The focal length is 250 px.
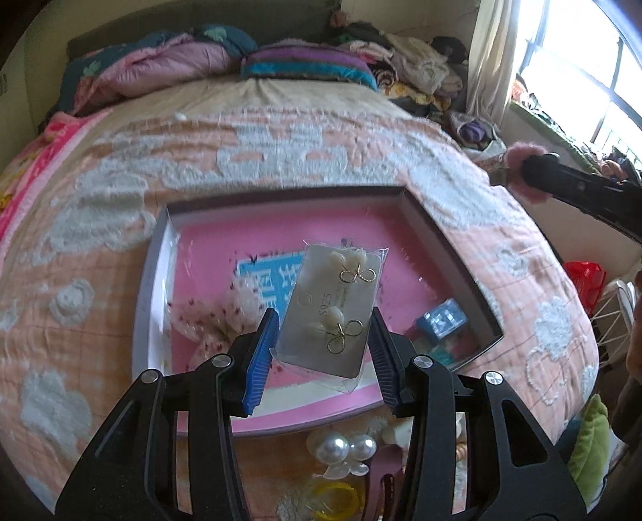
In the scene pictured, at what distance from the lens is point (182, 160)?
344mm

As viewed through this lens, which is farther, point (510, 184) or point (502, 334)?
point (502, 334)

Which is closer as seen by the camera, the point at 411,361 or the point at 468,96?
the point at 411,361

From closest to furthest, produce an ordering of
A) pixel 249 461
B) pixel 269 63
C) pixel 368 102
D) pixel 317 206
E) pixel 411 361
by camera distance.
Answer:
pixel 411 361
pixel 249 461
pixel 317 206
pixel 368 102
pixel 269 63

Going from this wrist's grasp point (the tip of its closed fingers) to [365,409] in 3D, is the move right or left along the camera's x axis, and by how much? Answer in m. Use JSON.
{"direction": "right", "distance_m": 0.029}

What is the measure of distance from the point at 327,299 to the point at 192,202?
8.22 inches

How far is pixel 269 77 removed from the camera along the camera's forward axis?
31.78 inches

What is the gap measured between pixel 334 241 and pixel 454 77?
178.2 cm

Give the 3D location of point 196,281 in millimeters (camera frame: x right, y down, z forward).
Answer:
(-118, 25, 215)

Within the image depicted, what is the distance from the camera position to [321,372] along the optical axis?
96 millimetres

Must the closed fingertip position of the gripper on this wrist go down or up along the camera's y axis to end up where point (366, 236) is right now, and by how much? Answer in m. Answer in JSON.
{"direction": "up", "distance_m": 0.056}

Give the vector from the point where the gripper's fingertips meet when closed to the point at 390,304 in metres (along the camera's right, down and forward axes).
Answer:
(0.067, 0.012, 0.095)

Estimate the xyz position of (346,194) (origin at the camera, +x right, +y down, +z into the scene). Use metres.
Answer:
(0.032, -0.073, 0.292)

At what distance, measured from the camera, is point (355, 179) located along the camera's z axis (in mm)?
366

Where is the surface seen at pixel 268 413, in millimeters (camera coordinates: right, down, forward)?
(-38, 116, 150)

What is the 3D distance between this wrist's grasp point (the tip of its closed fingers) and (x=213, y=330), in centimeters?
8.6

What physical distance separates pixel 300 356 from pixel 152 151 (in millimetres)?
460

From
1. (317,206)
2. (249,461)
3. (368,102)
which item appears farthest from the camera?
(368,102)

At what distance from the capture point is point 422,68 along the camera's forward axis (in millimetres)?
1134

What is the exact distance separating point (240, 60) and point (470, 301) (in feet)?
4.022

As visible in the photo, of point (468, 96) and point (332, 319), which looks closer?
point (332, 319)

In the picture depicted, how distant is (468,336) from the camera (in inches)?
8.29

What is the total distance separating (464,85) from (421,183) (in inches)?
62.27

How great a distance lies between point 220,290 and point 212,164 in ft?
0.762

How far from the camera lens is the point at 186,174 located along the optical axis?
0.322 m

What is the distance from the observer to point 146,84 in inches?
26.01

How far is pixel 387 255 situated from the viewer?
0.264m
